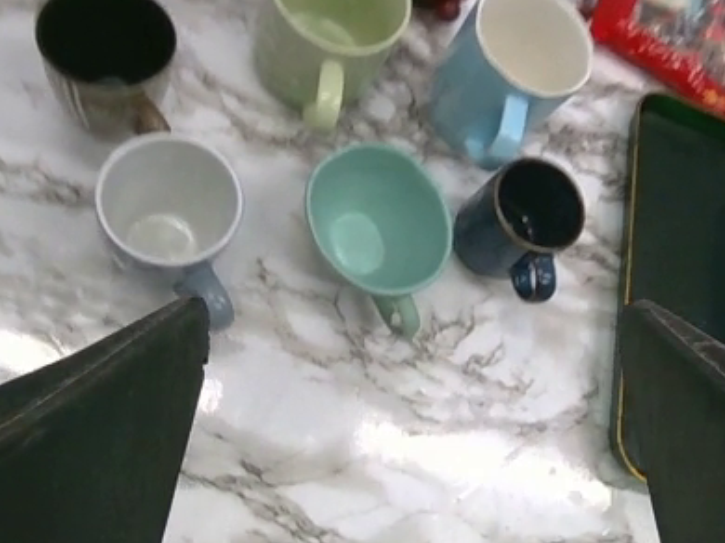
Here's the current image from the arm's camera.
Q: Which direction and how far sideways to align the fingertips with the light green mug near 333,15?
A: right by 6.9 cm B: left by 6.9 cm
A: B
Q: How far is it from the fingertips to the dark blue cup?
A: 35.8 cm B: 62.4 cm
A: A
Q: How far ahead along the tool axis is the light green mug near 333,15 from the TCP?
A: 69.6 cm B: 49.3 cm C: 34.9 cm
A: C
